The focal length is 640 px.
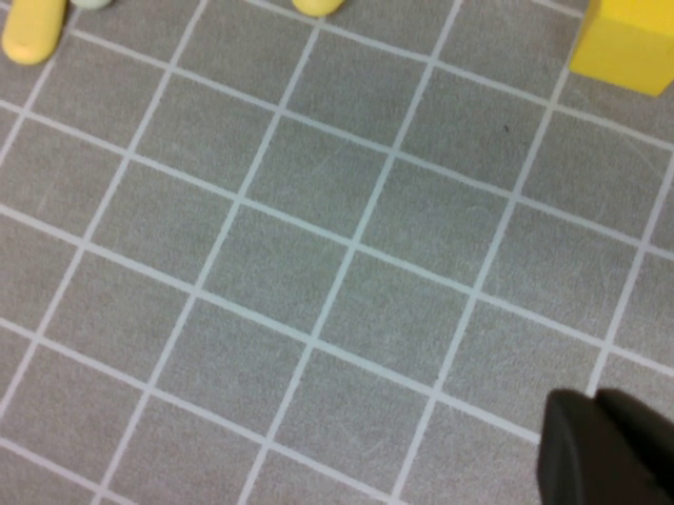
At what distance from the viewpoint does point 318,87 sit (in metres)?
0.246

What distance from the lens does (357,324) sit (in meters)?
0.228

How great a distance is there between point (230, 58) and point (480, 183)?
0.356 feet

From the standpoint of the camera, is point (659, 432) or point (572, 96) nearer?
point (659, 432)

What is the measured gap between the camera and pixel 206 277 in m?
0.236

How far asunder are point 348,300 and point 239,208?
0.054 metres

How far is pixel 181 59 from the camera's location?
25.2 centimetres

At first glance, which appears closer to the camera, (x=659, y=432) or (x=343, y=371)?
(x=659, y=432)

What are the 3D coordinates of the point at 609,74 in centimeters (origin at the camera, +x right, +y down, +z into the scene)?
(9.9, -7.0, 23.2)

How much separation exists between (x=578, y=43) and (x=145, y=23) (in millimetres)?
165

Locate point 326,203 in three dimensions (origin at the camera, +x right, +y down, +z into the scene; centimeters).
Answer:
(-0.3, -2.4, 23.7)

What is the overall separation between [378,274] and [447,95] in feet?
0.240

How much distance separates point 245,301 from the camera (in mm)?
233

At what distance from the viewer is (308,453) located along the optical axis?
0.221m

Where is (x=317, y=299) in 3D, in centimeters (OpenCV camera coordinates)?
(-0.6, 1.2, 23.1)

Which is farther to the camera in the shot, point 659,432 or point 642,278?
point 642,278

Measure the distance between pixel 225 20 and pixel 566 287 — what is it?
16.5 cm

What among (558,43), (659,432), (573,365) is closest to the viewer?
(659,432)

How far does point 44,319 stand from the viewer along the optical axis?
0.237 m

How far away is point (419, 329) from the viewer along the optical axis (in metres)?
0.226

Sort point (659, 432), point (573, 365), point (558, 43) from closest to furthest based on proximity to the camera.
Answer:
point (659, 432) → point (573, 365) → point (558, 43)

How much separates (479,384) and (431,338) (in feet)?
0.074

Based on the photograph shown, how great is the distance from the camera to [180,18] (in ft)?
0.836
